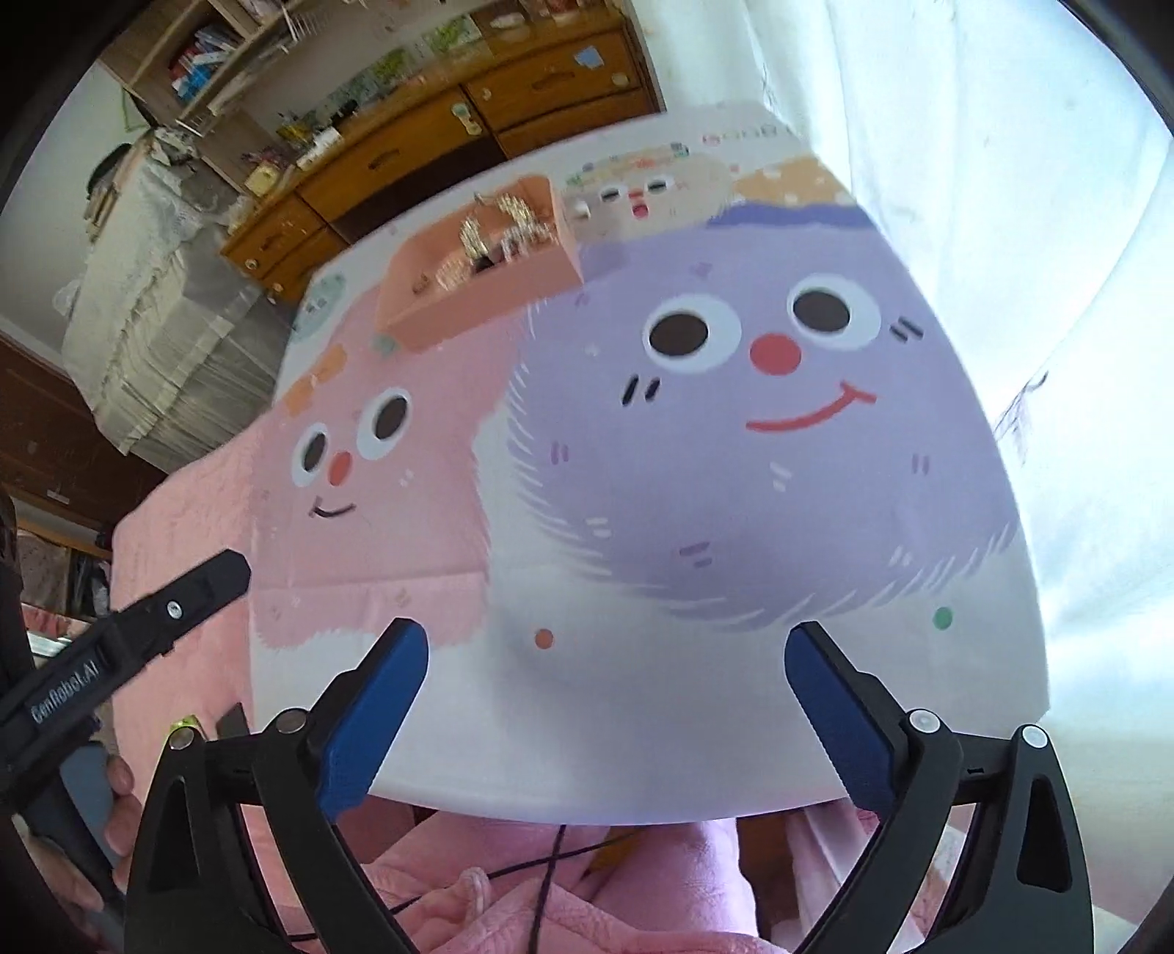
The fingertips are 11.3 centimeters off the work surface.
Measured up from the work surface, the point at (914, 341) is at 0.0 centimeters.
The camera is 24.1 centimeters above the work surface.
